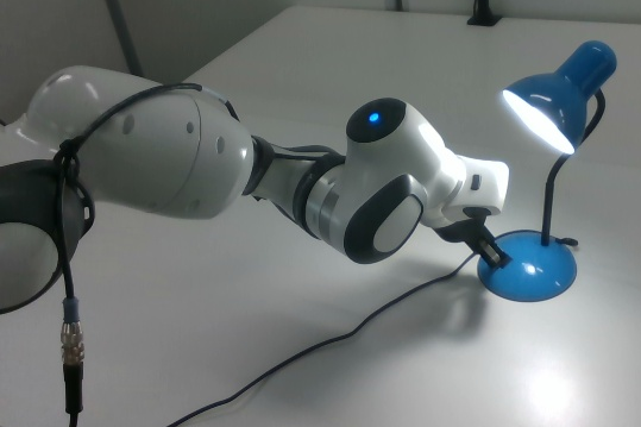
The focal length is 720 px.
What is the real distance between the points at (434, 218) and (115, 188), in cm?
40.0
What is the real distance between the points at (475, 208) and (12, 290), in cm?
50.3
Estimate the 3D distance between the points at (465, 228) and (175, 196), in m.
0.408
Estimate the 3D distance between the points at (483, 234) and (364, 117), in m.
0.245
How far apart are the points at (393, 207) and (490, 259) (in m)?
0.221
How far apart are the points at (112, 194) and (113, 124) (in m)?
0.061
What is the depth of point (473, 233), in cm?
90.6
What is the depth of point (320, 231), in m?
0.800
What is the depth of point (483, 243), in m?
0.926
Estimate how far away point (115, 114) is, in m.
0.550
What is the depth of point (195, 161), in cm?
59.4
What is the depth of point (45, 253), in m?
0.490
